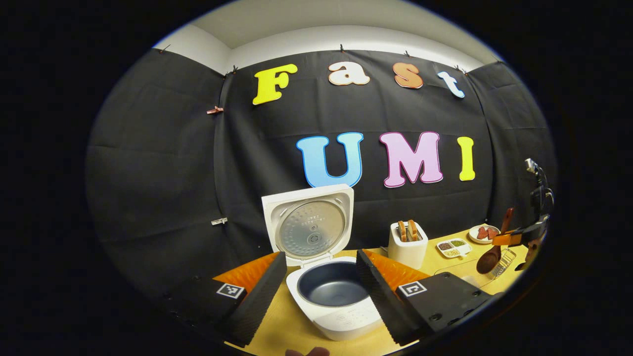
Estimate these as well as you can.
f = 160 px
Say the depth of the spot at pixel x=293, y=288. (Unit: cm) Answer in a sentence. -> The camera sees the spot at pixel x=293, y=288 at a depth of 31.8 centimetres.
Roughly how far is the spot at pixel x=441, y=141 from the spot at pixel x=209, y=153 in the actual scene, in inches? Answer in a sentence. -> The actual distance between the spot at pixel x=441, y=141 and the spot at pixel x=209, y=153 is close to 52.2 inches.
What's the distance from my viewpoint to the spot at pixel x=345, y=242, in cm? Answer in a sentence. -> From the viewpoint of this photo, the spot at pixel x=345, y=242 is 45.3 centimetres away.
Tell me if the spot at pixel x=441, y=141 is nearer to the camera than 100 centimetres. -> yes
